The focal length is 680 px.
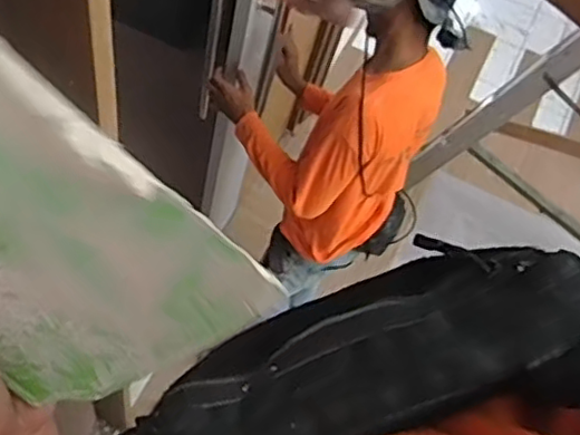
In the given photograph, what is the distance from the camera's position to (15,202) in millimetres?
239

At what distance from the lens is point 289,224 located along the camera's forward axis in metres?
1.795

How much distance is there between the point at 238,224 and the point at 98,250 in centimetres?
250.2

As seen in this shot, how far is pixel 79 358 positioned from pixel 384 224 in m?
1.580

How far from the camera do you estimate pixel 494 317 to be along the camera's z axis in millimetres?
341

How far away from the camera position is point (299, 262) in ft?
6.260

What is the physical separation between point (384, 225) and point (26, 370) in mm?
1582

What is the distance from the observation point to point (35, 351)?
274 millimetres

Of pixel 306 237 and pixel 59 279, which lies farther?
pixel 306 237

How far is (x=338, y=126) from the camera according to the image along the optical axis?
140.1 centimetres

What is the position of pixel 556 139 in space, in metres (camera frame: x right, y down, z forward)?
(0.963, -0.290, 2.749)

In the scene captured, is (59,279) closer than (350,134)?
Yes

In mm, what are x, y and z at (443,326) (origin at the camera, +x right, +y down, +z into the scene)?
(71, 53, 348)

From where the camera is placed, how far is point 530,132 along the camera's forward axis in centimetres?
276.3

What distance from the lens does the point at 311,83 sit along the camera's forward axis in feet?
6.352

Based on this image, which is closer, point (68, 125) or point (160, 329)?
point (68, 125)

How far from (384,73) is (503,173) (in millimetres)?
1473

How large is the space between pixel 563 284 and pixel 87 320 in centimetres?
22.0

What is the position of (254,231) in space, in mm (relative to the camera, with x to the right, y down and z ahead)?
(-150, 57, 2741)

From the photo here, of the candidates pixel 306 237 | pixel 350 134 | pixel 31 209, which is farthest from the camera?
pixel 306 237

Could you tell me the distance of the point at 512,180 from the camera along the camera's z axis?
8.890ft

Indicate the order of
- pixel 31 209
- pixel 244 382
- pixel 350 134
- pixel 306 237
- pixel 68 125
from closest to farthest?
pixel 68 125 → pixel 31 209 → pixel 244 382 → pixel 350 134 → pixel 306 237

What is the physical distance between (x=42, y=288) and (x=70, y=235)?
0.101 feet
